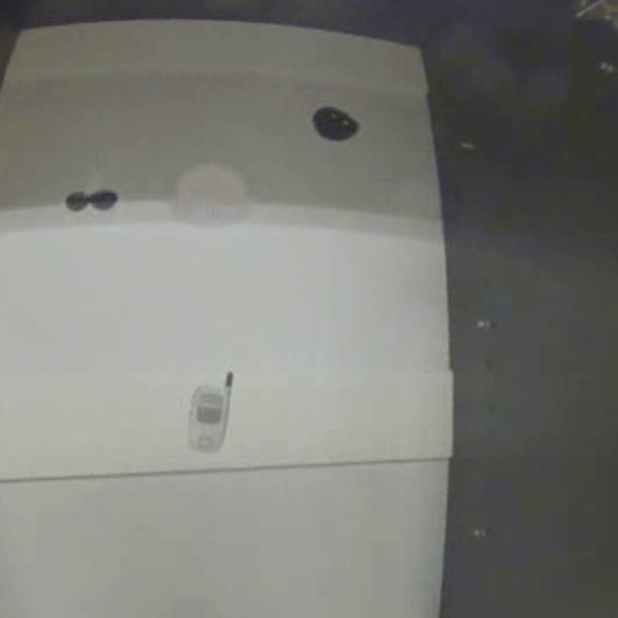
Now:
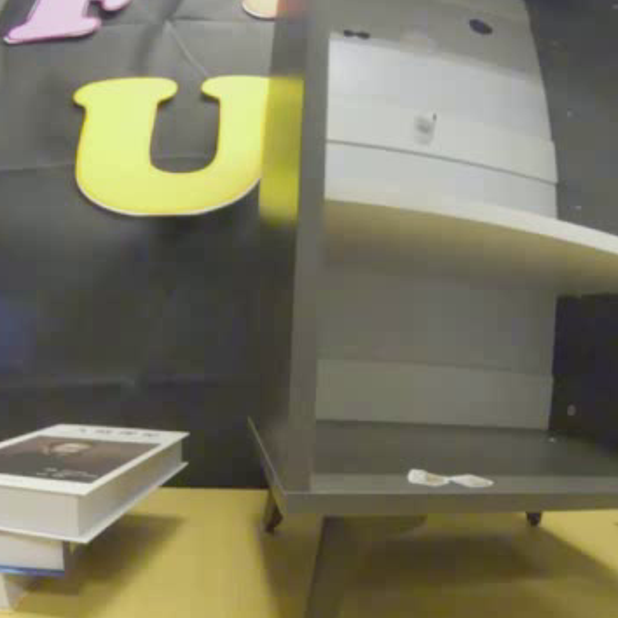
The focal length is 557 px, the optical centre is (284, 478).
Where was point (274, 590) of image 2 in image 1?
out of view
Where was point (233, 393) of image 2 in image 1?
hidden
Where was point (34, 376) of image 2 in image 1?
out of view
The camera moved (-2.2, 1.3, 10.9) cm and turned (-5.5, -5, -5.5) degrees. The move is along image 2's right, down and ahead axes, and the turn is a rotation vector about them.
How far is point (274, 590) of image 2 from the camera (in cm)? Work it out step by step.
Same point in image 1: out of view, so can't triangulate
Depth ≈ 47.8 cm
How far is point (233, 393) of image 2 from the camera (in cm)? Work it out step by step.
Same point in image 1: hidden, so can't triangulate
Depth ≈ 79.0 cm
